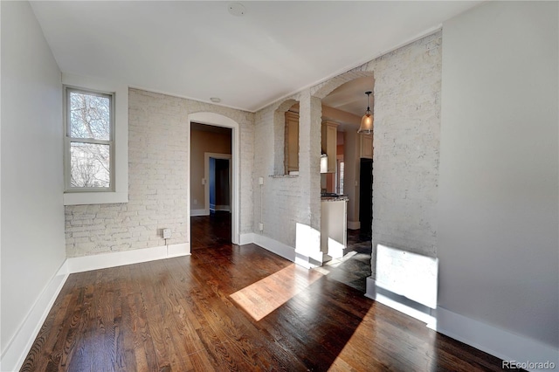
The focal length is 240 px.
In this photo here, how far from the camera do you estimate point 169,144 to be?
402cm

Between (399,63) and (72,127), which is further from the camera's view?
(72,127)

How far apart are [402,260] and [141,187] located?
3824mm

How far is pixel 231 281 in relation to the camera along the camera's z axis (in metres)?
3.07

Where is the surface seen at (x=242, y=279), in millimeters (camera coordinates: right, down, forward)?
(-498, 1247, 3160)

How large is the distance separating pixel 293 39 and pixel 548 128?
7.11ft

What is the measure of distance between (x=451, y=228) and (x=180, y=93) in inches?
164

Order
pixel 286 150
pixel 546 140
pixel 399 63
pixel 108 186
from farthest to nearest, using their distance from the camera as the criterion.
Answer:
1. pixel 286 150
2. pixel 108 186
3. pixel 399 63
4. pixel 546 140

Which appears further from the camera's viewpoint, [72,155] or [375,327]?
[72,155]

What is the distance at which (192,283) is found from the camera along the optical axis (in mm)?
3006

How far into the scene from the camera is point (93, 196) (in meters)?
3.39

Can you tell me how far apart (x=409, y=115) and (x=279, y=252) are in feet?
9.63

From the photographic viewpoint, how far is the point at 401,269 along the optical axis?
2.43m

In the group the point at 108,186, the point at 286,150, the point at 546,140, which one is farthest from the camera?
the point at 286,150

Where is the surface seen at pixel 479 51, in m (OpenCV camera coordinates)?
(1.60, -1.08, 1.88)

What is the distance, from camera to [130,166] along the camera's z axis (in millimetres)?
3703

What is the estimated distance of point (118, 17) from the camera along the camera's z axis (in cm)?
210

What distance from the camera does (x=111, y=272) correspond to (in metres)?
3.36

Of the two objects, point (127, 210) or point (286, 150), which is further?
point (286, 150)

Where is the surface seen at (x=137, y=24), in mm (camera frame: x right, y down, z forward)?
(-1316, -1503, 2186)

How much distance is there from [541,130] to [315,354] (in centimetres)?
225

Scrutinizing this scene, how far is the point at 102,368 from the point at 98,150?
301 centimetres

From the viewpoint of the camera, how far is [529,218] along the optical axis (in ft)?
5.45
